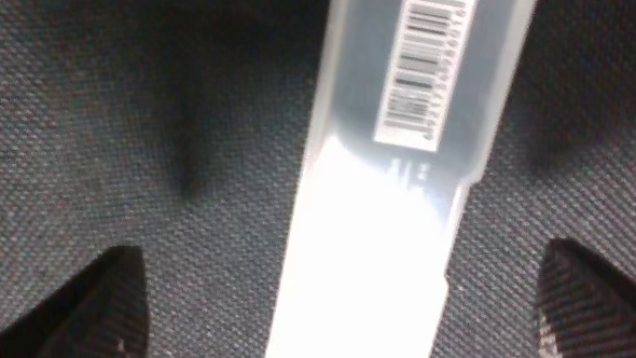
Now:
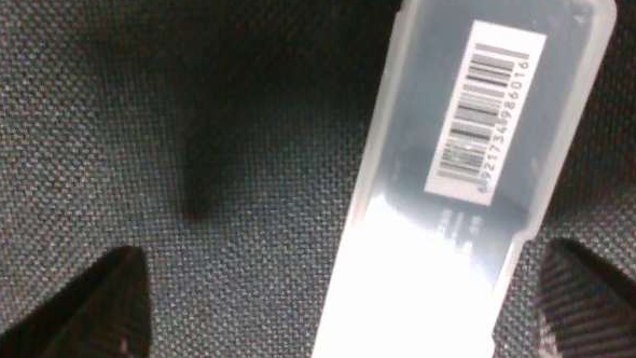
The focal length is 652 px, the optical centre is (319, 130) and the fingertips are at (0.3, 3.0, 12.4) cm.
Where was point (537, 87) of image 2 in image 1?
[474, 35]
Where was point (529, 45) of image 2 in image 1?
out of view
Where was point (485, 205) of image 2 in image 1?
[432, 152]
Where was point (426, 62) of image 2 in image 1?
[366, 13]
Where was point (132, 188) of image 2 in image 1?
[86, 154]
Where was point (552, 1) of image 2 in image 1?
out of view
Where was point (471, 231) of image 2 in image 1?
[420, 177]
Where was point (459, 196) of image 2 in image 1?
[407, 144]
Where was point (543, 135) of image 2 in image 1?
[483, 81]
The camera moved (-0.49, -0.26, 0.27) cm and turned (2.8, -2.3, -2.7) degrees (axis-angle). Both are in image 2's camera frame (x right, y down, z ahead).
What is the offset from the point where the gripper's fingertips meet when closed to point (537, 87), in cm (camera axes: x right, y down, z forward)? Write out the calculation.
Same point in image 1: (474, 35)
Lens distortion: small
Corrected for the turn = (474, 35) rotated by (-2.8, 2.3, 2.7) degrees = (505, 75)
Shift in x = 505 - 537 = -32 px
Pixels from centre = 505 - 319 = 186 px
Depth = (focal length * move right - pixels from centre * move ahead) / shift = (652 * (-0.49) - 186 * 0.27) / (-32) = (-319.48 - 50.22) / (-32) = -369.7 / (-32) = 11.6 cm
Right of the camera = (x - centre x) * depth / focal length = (537 - 319) * 11.6 / 652 = 3.9 cm
Down from the camera = (y - centre y) * depth / focal length = (87 - 130) * 11.6 / 652 = -0.8 cm
From the fingertips = (right, down, depth) - fingertips = (3.9, -0.8, 11.6) - (0.3, 3.0, 12.4) = (3.6, -3.8, -0.8) cm
If I closed now, would that point be between the fingertips? no
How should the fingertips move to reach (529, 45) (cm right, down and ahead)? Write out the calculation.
Same point in image 1: out of view, so can't triangulate
Depth by eye ≈ 11.8 cm
Right of the camera = (x - centre x) * depth / focal length = (529 - 319) * 11.8 / 652 = 3.8 cm
Down from the camera = (y - centre y) * depth / focal length = (45 - 130) * 11.8 / 652 = -1.5 cm
From the fingertips = (right, down, depth) - fingertips = (3.8, -1.5, 11.8) - (0.3, 3.0, 12.4) = (3.5, -4.5, -0.6) cm
If I closed now, would that point be between the fingertips? no
